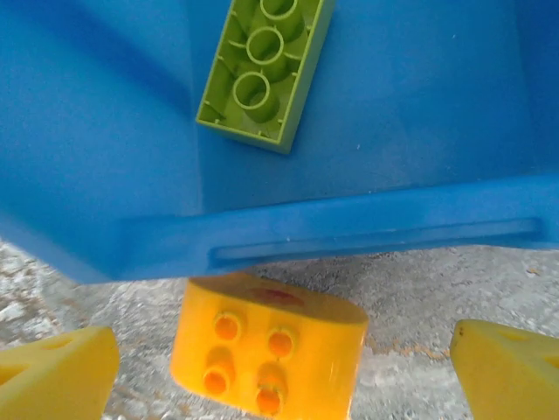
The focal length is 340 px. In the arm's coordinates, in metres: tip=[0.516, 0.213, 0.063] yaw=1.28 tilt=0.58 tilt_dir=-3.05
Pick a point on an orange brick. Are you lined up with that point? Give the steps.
Orange brick: at (266, 343)
Where the gripper would land: (284, 339)
Offset right in the image ~ -0.006 m
Offset up in the image ~ -0.002 m
Image right, in the arm's axes = (cos(yaw), sin(yaw)) = (cos(1.28), sin(1.28)) = (0.287, 0.958)
Image up, in the arm's axes = (-sin(yaw), cos(yaw)) = (-0.958, 0.287)
Move = offset right * image right + offset up * image up = -0.006 * (0.287, 0.958) + (-0.002) * (-0.958, 0.287) = (0.000, -0.006) m
New position = tip + move = (0.516, 0.213) + (0.000, -0.006) = (0.516, 0.207) m
Distance to move = sqrt(0.000**2 + (-0.006)**2) = 0.006 m
Lined up (within 0.02 m)? 0.006 < 0.02, so yes
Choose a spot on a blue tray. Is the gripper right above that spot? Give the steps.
Blue tray: at (367, 229)
Where the gripper would land: (284, 339)
Offset right in the image ~ 0.023 m
Offset up in the image ~ 0.029 m
Image right, in the arm's axes = (cos(yaw), sin(yaw)) = (cos(1.28), sin(1.28)) = (0.287, 0.958)
Image up, in the arm's axes = (-sin(yaw), cos(yaw)) = (-0.958, 0.287)
Move = offset right * image right + offset up * image up = 0.023 * (0.287, 0.958) + 0.029 * (-0.958, 0.287) = (-0.021, 0.030) m
New position = tip + move = (0.516, 0.213) + (-0.021, 0.030) = (0.495, 0.243) m
Distance to move = sqrt((-0.021)**2 + 0.030**2) = 0.037 m
Lined up (within 0.02 m)? 0.037 >= 0.02, so no
